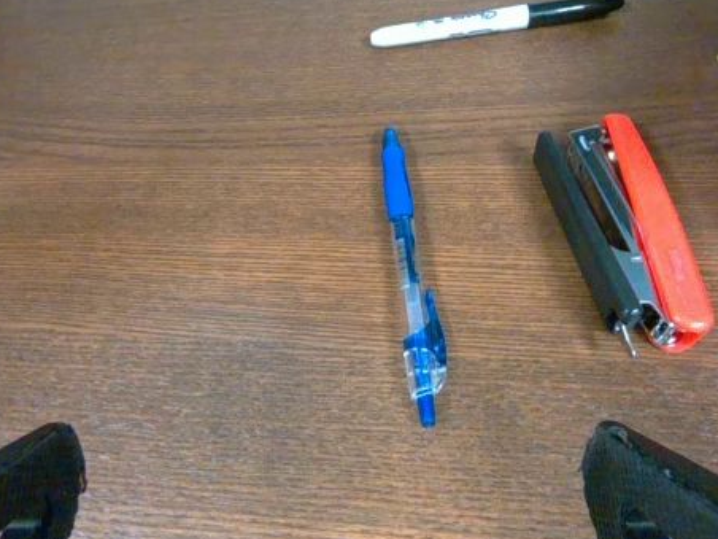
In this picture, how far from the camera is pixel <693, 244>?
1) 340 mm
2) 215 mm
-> 2
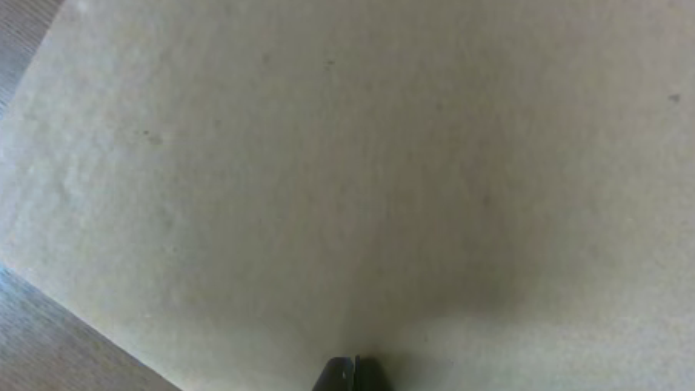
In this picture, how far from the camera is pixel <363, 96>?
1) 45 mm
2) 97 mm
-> 2
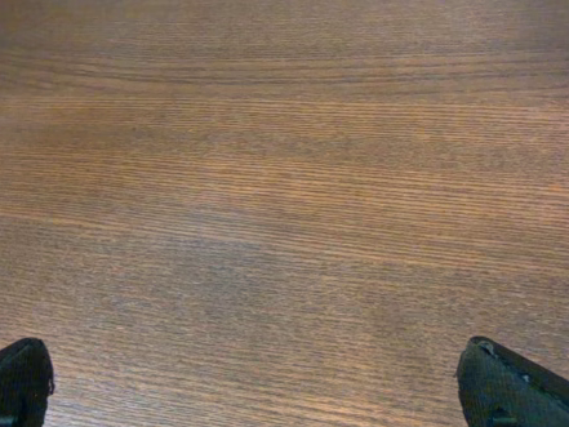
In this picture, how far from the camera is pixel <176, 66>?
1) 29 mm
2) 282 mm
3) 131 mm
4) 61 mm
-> 2
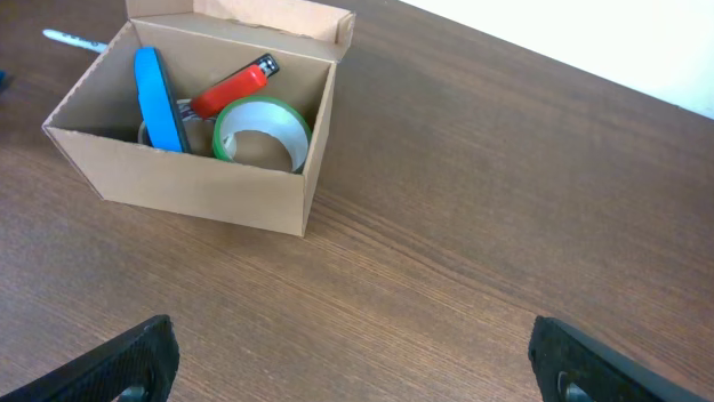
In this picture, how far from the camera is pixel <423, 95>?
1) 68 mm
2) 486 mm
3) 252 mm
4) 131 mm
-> 2
